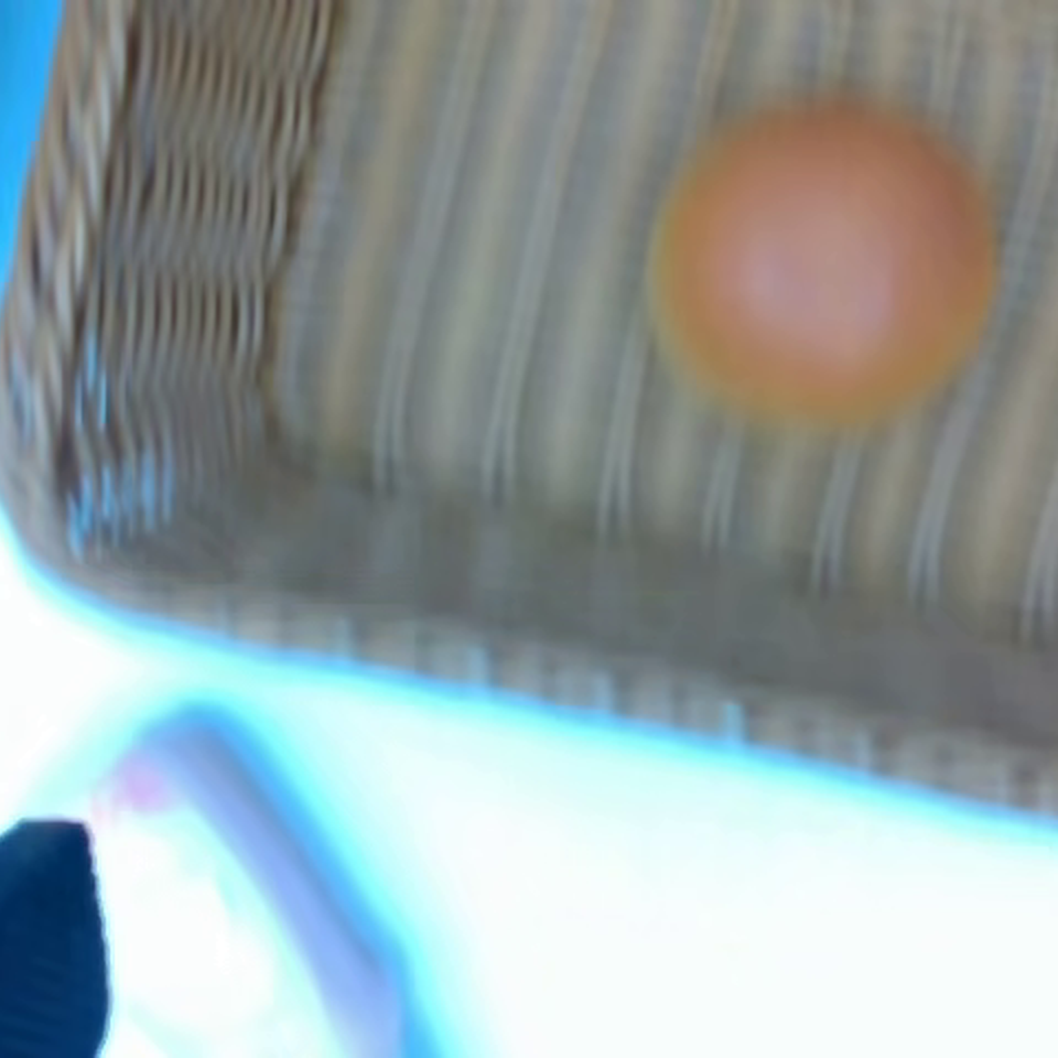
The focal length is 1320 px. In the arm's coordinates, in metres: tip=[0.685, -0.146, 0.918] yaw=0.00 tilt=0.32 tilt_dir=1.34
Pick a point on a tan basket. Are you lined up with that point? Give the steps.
Tan basket: at (338, 395)
Spot straight below the gripper: (524, 663)
Error right in the image ≈ -0.036 m
Error up in the image ≈ 0.049 m
Image right, in the arm's axes = (cos(yaw), sin(yaw)) = (cos(0.00), sin(0.00)) = (1.000, 0.000)
Image up, in the arm's axes = (-sin(yaw), cos(yaw)) = (0.000, 1.000)
Move = error right × image right + error up × image up = -0.036 × (1.000, 0.000) + 0.049 × (0.000, 1.000) = (-0.036, 0.049) m
Goal = tip + move = (0.685, -0.146) + (-0.036, 0.049) = (0.649, -0.097) m
Distance to move = √((-0.036)² + 0.049²) = 0.061 m
Lined up (within 0.02 m)? 0.061 ≥ 0.02, so no
